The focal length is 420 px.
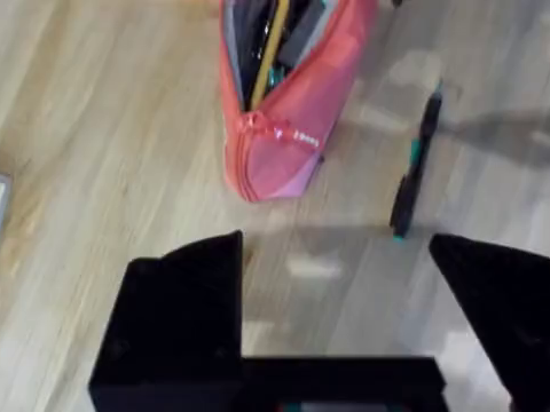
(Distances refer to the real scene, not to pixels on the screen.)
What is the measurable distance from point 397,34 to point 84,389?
17.72 inches

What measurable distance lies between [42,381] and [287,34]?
0.409m

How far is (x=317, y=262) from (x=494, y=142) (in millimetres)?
182

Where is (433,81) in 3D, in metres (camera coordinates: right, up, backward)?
(0.142, 0.112, -0.388)

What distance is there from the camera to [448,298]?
359 millimetres

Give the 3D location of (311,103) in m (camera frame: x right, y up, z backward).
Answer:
(0.028, 0.080, -0.331)

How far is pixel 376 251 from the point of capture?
372 millimetres

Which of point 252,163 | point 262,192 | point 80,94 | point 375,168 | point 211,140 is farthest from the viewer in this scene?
point 80,94

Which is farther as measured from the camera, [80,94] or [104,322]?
[80,94]

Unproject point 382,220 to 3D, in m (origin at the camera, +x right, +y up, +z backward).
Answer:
(0.094, -0.013, -0.376)

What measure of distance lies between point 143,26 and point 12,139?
19.1 cm

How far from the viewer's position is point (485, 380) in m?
0.346

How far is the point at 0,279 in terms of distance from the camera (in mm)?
419

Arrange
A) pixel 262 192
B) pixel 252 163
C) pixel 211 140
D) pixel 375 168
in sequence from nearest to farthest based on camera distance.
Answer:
pixel 252 163, pixel 262 192, pixel 375 168, pixel 211 140

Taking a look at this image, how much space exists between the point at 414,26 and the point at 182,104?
232 mm

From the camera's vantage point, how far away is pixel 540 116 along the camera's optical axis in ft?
1.220

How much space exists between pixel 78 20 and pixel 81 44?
0.099ft

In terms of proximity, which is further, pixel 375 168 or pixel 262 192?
pixel 375 168

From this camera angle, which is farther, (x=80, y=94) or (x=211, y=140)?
(x=80, y=94)

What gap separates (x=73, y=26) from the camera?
45.3cm

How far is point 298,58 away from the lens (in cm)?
37.9

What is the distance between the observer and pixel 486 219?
0.365 m

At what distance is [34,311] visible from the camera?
16.07 inches
